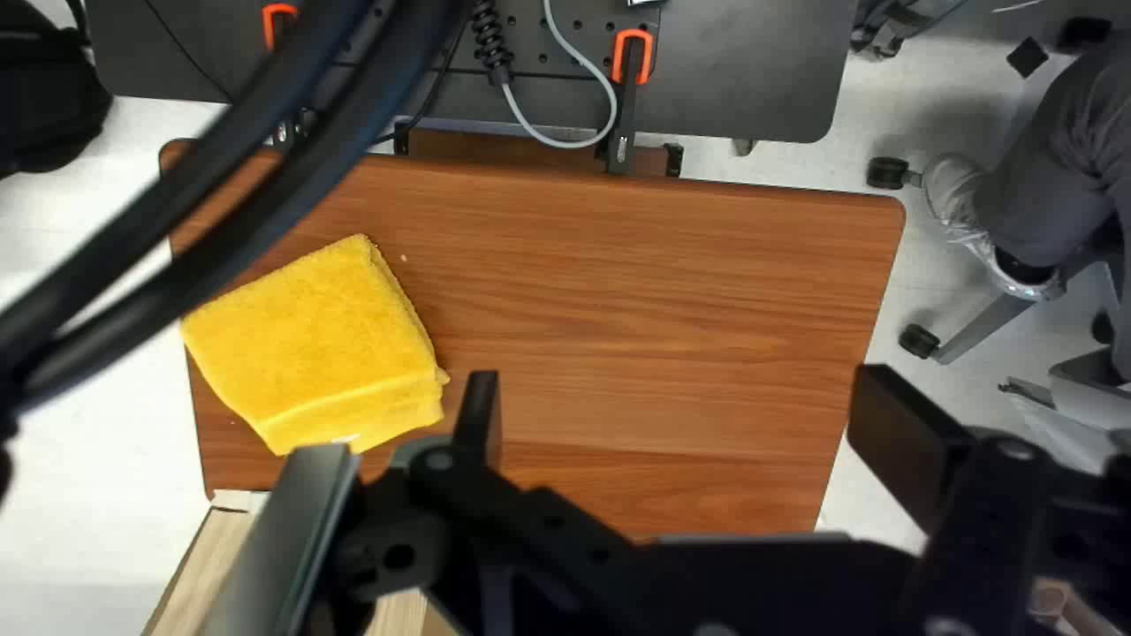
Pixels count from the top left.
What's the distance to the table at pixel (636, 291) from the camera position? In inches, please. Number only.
21.3
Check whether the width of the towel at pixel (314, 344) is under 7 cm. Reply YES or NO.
NO
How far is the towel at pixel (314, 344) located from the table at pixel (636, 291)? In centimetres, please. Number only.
26.5
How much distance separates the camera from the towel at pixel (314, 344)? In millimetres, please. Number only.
521
